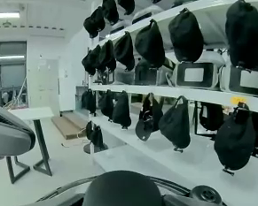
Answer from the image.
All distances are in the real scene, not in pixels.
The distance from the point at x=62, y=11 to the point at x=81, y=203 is 3.92 m.
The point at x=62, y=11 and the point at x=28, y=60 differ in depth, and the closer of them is the point at x=62, y=11.
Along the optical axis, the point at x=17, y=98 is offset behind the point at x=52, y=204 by 3.36 m.
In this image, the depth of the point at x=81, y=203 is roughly 0.08 m.
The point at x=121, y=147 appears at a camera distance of 1.79 m.
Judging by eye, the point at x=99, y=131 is 1.31 m from the camera.
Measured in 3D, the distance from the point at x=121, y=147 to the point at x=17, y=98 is 3.75 m.
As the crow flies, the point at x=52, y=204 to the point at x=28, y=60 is 4.61 m.
